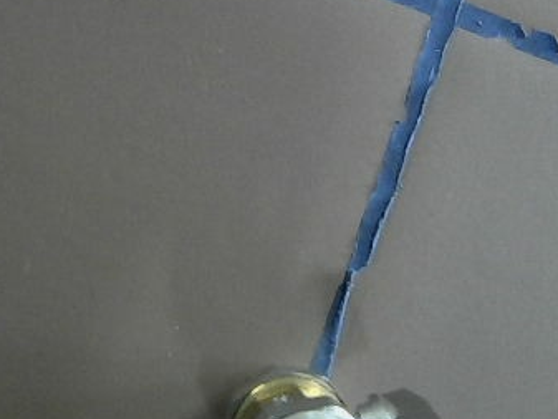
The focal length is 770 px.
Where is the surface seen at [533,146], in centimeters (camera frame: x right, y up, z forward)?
(9.7, 2.4, 29.1)

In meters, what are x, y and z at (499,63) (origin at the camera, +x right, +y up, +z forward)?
(0.084, 0.056, 0.290)

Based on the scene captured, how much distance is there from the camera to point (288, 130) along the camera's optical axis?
0.923ft

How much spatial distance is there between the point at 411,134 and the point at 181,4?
0.099 meters

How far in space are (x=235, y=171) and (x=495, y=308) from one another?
0.109 m

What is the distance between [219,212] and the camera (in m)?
0.279

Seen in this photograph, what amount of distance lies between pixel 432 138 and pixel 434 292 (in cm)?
5.7

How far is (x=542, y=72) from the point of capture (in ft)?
0.956

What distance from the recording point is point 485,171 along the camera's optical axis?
289mm

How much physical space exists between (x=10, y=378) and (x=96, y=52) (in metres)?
0.119

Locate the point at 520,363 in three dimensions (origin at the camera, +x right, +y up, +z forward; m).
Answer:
(0.089, -0.057, 0.289)

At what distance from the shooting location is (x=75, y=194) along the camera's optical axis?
0.274 meters

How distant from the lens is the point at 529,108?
0.291 m

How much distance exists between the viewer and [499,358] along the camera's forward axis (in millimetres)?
288

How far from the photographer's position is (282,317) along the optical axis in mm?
280

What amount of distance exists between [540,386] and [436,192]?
81mm

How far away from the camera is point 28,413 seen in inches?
10.68

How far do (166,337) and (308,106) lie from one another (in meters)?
0.098
